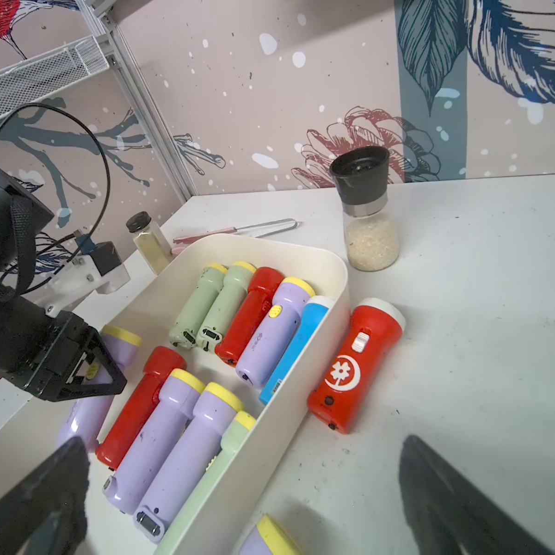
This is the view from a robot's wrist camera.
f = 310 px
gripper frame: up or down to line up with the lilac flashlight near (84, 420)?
down

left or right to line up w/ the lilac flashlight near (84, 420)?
left

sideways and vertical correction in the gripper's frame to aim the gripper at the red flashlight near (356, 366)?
right: 9.7 centimetres / down: 10.1 centimetres

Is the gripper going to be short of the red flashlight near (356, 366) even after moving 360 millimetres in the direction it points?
no

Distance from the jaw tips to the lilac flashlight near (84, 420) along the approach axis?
approximately 16.4 centimetres

